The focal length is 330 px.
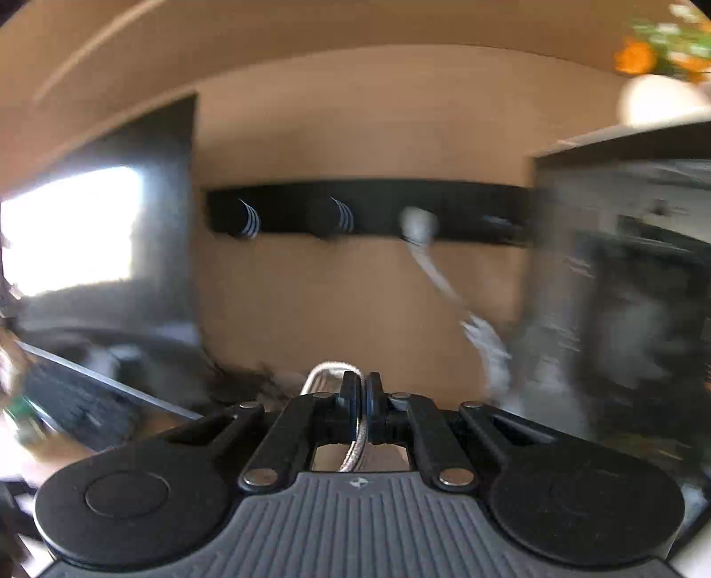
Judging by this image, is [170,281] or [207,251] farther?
[207,251]

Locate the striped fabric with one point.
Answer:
[353, 449]

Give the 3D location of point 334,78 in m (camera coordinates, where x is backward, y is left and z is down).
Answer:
(-0.373, 0.038, -0.309)

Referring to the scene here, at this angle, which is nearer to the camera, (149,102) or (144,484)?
(144,484)

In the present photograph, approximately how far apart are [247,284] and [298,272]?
3.85 inches

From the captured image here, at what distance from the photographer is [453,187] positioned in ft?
1.261

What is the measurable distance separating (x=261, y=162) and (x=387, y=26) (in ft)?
0.859

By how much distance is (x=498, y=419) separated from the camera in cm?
8.0

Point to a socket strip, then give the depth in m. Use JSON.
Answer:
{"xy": [364, 213], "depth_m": 0.423}

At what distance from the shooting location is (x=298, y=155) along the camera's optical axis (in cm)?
41.8

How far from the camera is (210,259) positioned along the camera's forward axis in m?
0.520

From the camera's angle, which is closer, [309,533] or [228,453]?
[309,533]

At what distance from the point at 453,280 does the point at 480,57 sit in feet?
1.038

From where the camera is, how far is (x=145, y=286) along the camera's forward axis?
1.106ft

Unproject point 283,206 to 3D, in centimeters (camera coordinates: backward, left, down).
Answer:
(-44.7, 11.3, -14.1)

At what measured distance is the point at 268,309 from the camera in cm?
52.2

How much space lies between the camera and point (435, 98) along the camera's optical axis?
0.357 m

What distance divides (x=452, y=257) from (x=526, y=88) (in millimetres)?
260

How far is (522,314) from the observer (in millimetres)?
365
